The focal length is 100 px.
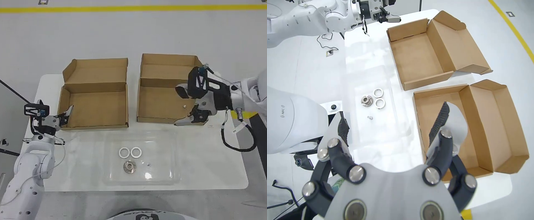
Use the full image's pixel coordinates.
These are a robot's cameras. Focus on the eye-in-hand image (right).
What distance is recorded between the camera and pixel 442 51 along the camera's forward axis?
1.465ft

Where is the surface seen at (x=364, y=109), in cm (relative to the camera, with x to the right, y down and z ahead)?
(-14.7, 1.2, 46.6)

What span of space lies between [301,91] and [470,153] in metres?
1.93

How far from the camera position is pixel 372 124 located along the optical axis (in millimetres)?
446

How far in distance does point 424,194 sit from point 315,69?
6.203ft

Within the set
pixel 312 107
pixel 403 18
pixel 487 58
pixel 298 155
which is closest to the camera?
pixel 312 107

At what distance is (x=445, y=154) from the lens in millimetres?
68

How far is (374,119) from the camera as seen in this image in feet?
1.48

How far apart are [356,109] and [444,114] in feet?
1.45

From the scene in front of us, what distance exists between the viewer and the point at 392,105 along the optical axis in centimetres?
45.5

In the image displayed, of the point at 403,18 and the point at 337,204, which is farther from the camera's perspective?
the point at 403,18

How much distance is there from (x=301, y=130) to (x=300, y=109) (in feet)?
0.26

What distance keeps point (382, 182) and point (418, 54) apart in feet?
1.83

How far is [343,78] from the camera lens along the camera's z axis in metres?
0.52

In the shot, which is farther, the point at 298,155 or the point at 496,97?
the point at 298,155

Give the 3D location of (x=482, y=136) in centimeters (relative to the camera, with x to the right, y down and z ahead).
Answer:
(30.8, 10.6, 33.3)

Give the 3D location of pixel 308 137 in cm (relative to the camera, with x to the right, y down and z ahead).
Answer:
(-32.5, 11.5, 36.3)

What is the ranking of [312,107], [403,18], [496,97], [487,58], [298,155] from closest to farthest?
[312,107] < [496,97] < [403,18] < [298,155] < [487,58]

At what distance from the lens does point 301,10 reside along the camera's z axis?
275 mm

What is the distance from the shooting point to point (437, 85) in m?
0.45

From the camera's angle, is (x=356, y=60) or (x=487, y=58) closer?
(x=356, y=60)

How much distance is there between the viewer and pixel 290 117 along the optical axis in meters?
0.30

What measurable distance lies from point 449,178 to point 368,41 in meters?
0.72
